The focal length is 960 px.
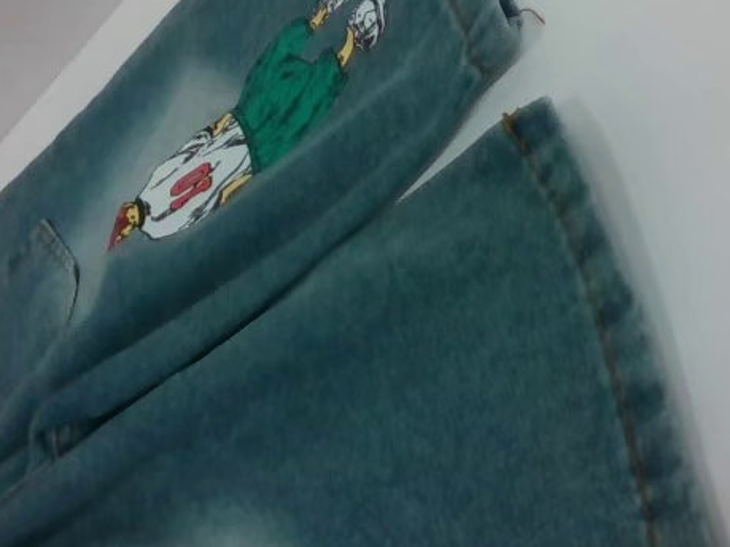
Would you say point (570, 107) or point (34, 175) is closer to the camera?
point (570, 107)

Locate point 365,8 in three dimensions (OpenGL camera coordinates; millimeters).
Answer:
(0, 99, -359)

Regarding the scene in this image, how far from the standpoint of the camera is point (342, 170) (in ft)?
1.10

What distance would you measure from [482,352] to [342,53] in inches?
5.73

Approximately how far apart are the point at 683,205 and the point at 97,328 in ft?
0.85

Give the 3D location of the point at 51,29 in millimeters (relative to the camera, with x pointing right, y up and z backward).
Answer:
(-173, 135, -541)

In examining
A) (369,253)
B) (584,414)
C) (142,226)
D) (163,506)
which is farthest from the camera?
(142,226)

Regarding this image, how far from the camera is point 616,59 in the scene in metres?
0.27

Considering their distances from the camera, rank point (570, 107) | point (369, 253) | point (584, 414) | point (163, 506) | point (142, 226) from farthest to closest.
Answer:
1. point (142, 226)
2. point (163, 506)
3. point (369, 253)
4. point (570, 107)
5. point (584, 414)

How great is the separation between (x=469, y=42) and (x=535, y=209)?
0.07 meters

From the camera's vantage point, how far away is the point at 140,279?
40.3 centimetres

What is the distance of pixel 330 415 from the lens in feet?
1.03

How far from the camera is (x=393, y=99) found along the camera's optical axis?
32.7cm

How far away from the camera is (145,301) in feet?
1.31

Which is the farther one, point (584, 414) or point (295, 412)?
point (295, 412)

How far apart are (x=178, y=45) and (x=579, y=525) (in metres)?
0.32

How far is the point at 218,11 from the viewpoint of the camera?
444mm

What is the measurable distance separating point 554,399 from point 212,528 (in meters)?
0.15

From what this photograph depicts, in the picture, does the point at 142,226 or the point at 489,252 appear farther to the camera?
the point at 142,226

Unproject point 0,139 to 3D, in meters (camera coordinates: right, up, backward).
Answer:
(-0.223, 0.083, -0.604)

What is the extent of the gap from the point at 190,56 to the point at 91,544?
0.719 feet

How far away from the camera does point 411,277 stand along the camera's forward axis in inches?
11.88

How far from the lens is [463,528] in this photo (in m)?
0.27
